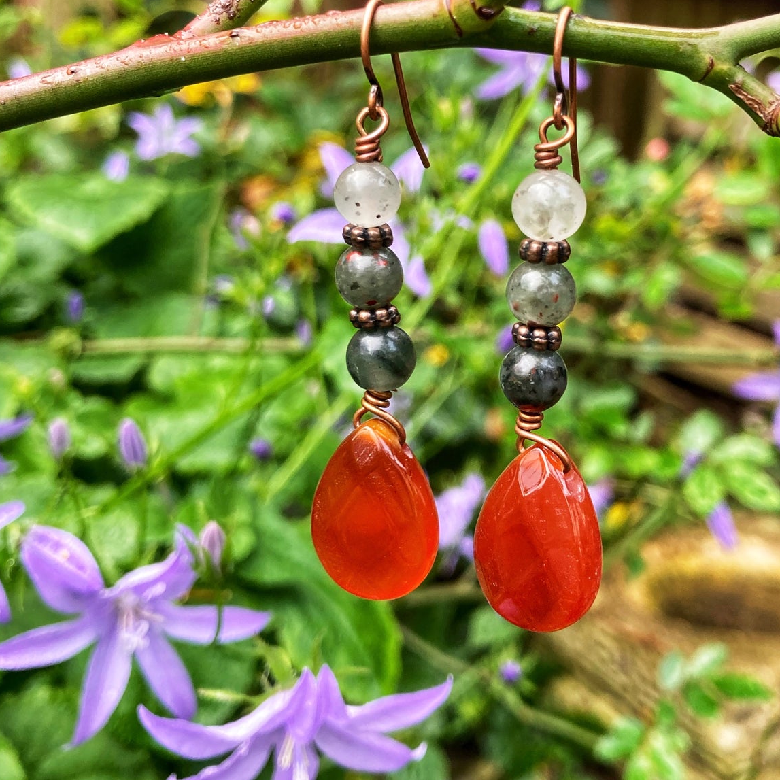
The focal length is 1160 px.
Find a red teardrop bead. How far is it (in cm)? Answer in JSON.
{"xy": [538, 543], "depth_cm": 10.0}
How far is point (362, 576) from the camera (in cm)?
10.2
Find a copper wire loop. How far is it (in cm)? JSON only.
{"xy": [377, 88], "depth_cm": 10.2}
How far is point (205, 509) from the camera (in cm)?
13.3
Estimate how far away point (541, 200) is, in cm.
10.3
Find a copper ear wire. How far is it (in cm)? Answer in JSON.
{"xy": [560, 108], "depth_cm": 10.1}
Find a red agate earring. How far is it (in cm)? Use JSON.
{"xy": [534, 380], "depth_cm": 10.3}
